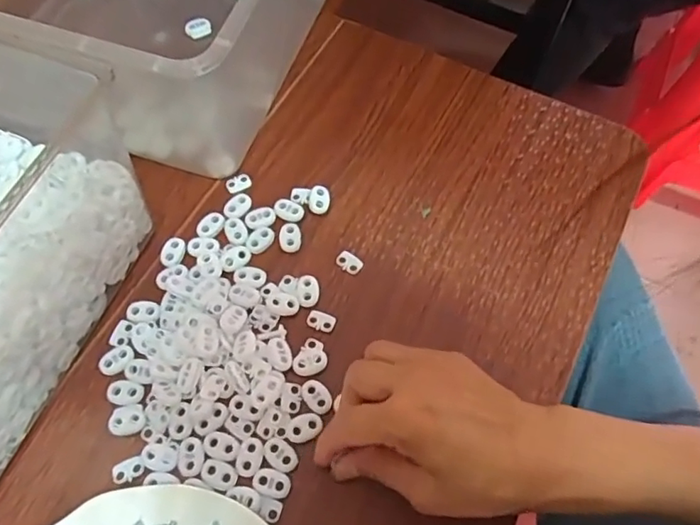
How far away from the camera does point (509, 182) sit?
437 mm

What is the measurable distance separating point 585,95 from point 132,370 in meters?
1.040

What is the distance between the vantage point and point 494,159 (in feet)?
1.461

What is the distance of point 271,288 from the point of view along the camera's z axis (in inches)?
15.35

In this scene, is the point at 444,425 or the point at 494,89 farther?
the point at 494,89

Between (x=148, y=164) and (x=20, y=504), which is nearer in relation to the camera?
(x=20, y=504)

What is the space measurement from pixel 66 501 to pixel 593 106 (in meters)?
1.114

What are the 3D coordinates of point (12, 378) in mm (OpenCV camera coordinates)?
(-190, 65, 313)

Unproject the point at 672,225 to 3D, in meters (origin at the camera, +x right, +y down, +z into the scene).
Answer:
(0.580, -0.066, 1.001)

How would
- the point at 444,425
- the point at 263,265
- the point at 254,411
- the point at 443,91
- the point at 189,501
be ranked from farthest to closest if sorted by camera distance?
the point at 443,91, the point at 263,265, the point at 254,411, the point at 189,501, the point at 444,425

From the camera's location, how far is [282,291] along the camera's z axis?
1.276 feet

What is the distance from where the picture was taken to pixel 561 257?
0.405 meters

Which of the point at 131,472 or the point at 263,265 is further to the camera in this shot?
the point at 263,265

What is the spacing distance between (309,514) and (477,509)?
10.3cm

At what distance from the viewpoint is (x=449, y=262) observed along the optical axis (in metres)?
0.404

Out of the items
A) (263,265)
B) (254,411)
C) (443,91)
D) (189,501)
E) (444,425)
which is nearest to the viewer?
(444,425)

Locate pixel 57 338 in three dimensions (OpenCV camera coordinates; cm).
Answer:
(-18.2, 4.7, 34.7)

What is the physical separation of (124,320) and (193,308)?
0.162ft

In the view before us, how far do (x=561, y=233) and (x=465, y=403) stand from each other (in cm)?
18.8

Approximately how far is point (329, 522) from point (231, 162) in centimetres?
26.1

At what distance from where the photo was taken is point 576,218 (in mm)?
421

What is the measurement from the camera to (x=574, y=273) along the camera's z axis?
1.307 ft

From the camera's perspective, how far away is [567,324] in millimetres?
384
